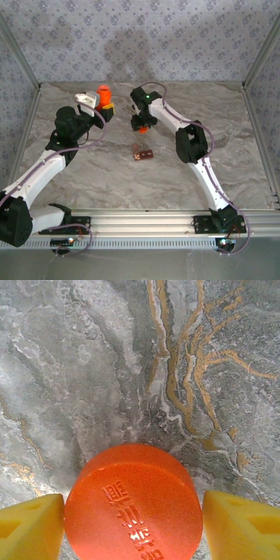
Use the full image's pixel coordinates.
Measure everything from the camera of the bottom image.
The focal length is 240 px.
Looking at the wrist camera feed, what's the up/down separation between the orange cap at (133, 496) and the gripper's pointing line? Use centimetres. Return JSON. Positive means up. -> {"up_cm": 1.1}
